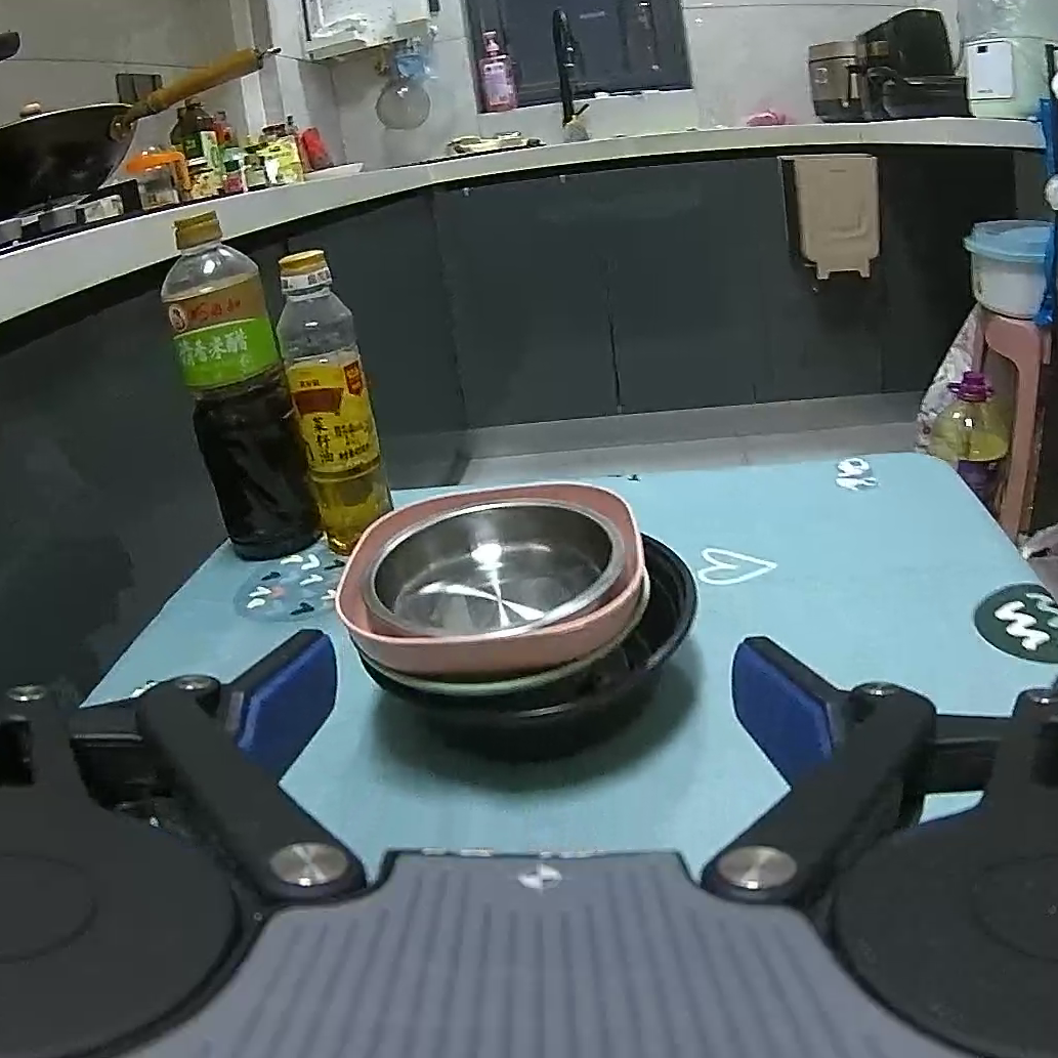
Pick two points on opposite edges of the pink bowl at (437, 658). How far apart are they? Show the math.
Physical size ≈ 13.7 cm
Opposite edges: (337, 600), (642, 566)
Apparent size = √((642 - 337)² + (600 - 566)²) = 307 px
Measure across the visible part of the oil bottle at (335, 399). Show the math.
Physical size ≈ 5.2 cm
Opposite edges: (295, 409), (368, 392)
Apparent size = √((368 - 295)² + (409 - 392)²) = 75 px
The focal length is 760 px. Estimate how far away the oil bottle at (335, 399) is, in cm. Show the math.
Distance from the camera = focal length · physical size / apparent size = 760 · 5.2 / 75 = 52.7 cm
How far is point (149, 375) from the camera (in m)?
0.679
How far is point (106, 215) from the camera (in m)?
0.910
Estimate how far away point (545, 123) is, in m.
2.080
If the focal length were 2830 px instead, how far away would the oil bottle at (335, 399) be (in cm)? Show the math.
Distance from the camera = focal length · physical size / apparent size = 2830 · 5.2 / 75 = 196.2 cm
